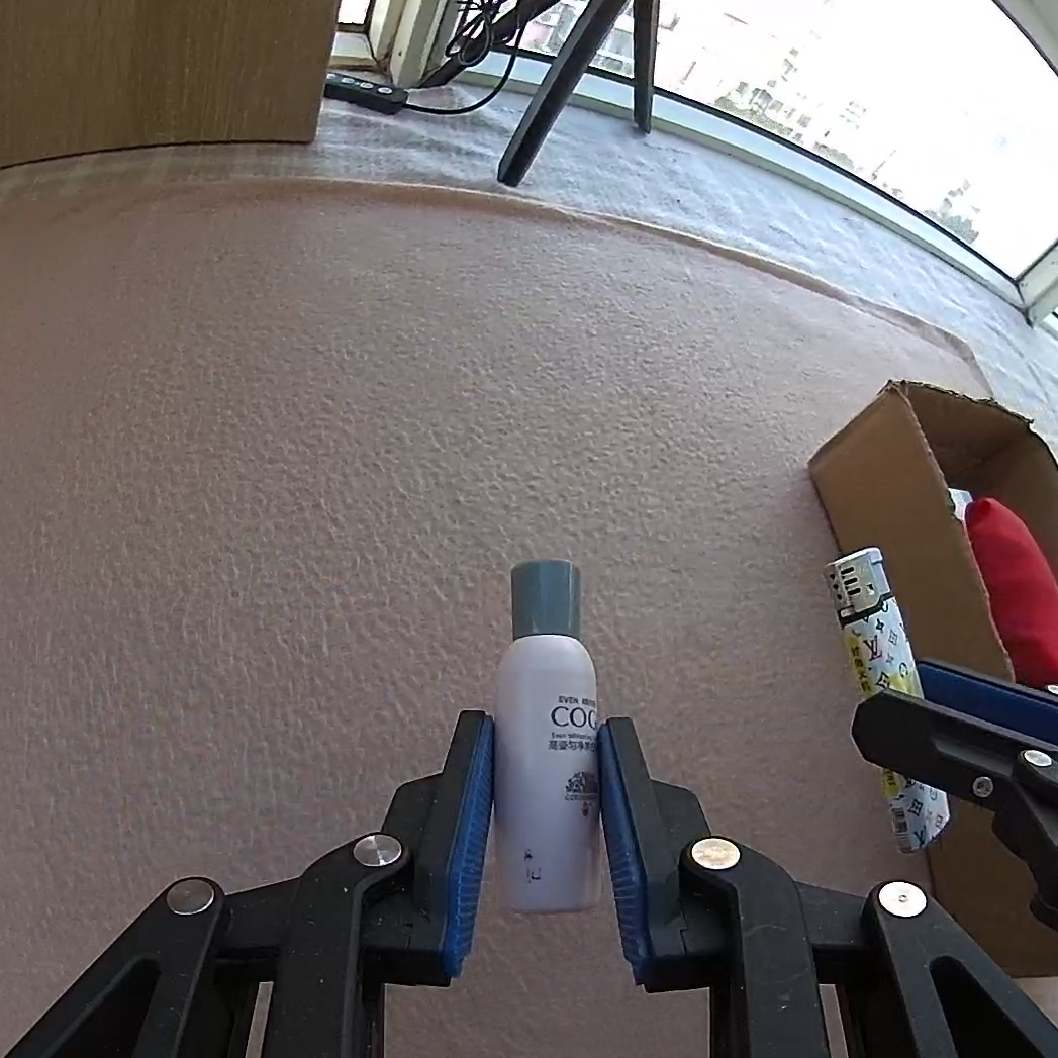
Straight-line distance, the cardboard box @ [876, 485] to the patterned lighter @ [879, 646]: 12cm.
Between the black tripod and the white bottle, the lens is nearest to the white bottle.
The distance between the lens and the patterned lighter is 14cm.
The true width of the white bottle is 2cm.
